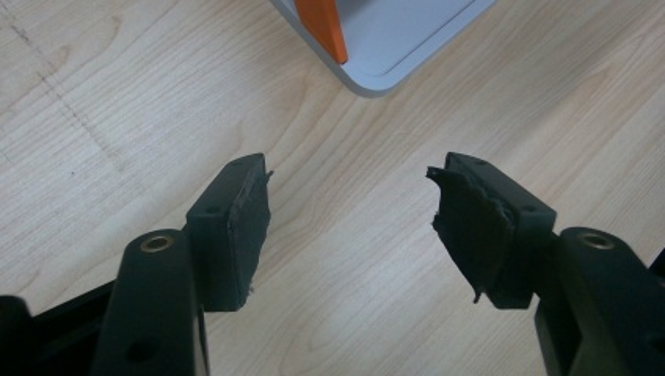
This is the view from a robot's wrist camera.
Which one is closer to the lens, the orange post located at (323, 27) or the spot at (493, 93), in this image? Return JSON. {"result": "orange post located at (323, 27)"}
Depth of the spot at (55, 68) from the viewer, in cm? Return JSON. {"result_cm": 19.6}
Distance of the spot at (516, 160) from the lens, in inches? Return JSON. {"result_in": 9.3}
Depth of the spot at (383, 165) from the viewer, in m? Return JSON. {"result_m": 0.220}
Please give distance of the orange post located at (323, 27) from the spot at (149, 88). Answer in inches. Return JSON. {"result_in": 4.3}
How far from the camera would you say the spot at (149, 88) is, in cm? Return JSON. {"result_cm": 20.3}
